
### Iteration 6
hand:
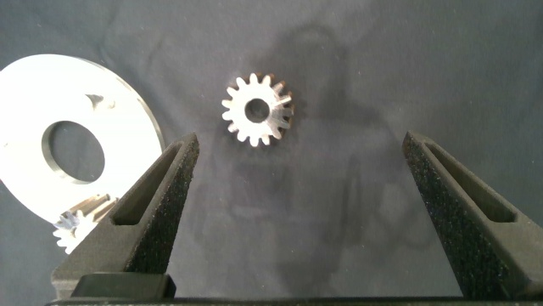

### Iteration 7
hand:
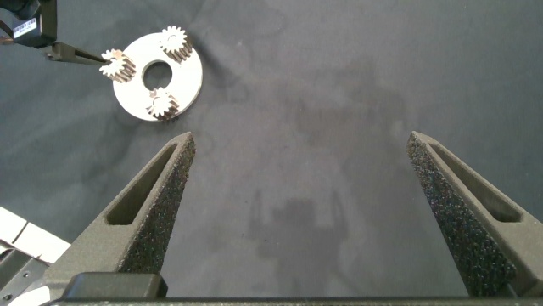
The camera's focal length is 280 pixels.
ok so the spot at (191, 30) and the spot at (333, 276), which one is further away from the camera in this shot The spot at (191, 30)
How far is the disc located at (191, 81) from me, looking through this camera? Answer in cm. 40.7 cm
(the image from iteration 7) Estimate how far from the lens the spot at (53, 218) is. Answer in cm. 40.5 cm
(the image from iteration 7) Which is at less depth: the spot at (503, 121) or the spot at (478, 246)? The spot at (478, 246)
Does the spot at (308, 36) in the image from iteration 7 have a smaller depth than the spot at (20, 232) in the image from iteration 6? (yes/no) No
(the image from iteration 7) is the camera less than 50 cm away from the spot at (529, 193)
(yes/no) Yes
